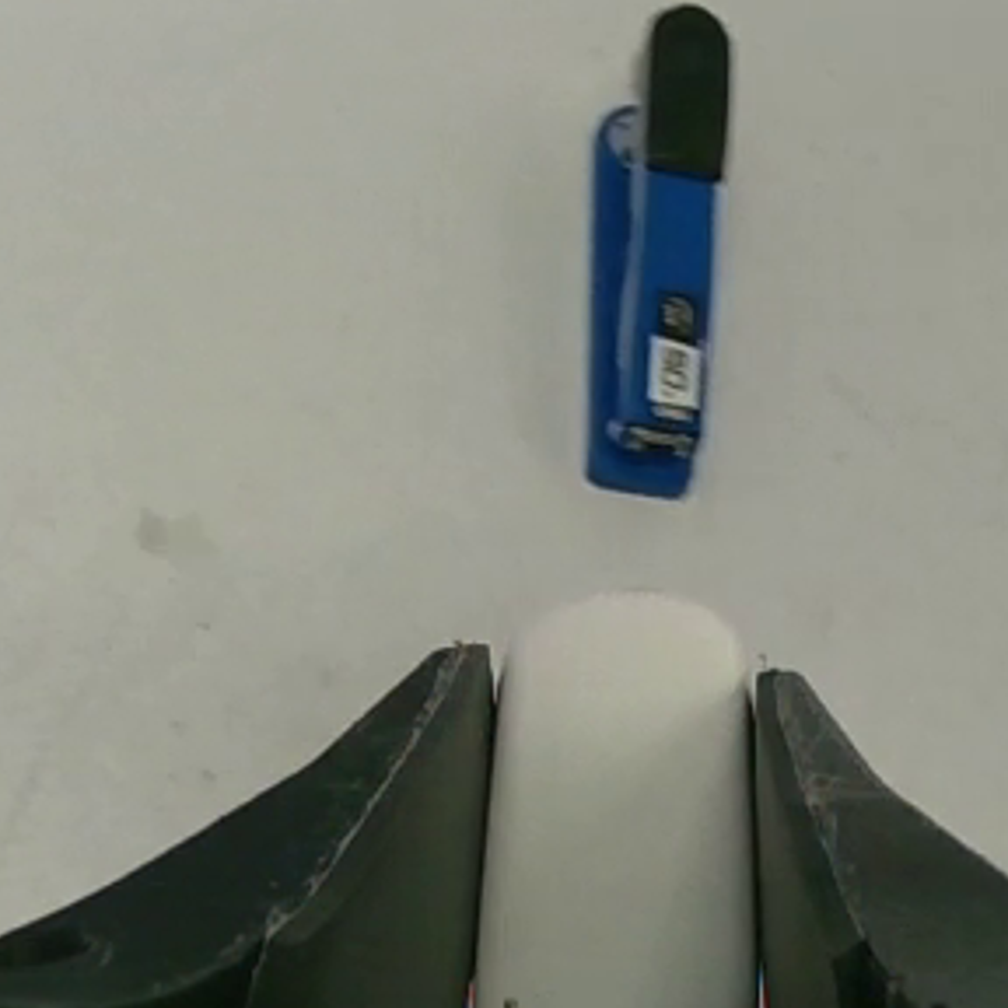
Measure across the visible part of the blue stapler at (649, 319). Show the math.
Actual size ≈ 14.6 cm
Edge pixels: (638, 491), (669, 13)
Size in pixels = √((669 - 638)² + (491 - 13)²) = 479 px
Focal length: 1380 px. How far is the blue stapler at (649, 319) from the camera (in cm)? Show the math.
Distance = focal length · actual size / size in pixels = 1380 · 14.6 / 479 = 42.1 cm
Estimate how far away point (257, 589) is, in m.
0.361
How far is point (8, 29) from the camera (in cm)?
42.4
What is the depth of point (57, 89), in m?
0.419
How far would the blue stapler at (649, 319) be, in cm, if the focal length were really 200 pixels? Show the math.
Distance = focal length · actual size / size in pixels = 200 · 14.6 / 479 = 6.1 cm
